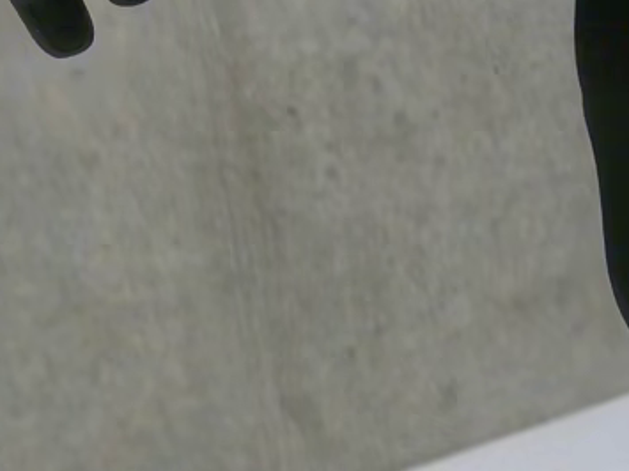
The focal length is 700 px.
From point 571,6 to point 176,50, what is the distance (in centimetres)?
50.1

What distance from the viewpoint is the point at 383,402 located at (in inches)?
31.36

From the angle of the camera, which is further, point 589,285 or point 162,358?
point 589,285

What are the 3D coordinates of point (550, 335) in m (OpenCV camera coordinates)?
(0.298, 0.127, 0.869)

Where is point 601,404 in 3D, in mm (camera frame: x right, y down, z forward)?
(375, 221, 894)

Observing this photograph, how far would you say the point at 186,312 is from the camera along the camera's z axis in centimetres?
72.2

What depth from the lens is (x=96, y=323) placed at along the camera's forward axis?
69.4 centimetres

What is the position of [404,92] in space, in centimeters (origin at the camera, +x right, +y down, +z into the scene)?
(10.4, -16.4, 79.1)

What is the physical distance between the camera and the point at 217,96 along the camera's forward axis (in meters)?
0.723

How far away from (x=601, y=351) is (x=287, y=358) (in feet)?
1.403

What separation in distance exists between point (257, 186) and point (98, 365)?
24.0 cm

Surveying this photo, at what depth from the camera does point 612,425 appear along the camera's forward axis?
819mm

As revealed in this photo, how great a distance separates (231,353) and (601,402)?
1.637ft

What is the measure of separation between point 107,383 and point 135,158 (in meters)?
0.225

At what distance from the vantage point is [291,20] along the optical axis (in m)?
0.745

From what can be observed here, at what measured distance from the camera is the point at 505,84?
2.737 ft

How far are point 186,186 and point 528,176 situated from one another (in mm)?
418

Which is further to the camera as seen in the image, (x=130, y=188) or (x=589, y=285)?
(x=589, y=285)

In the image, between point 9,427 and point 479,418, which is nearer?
point 9,427

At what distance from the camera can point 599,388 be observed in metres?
0.896

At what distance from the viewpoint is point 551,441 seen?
0.810m
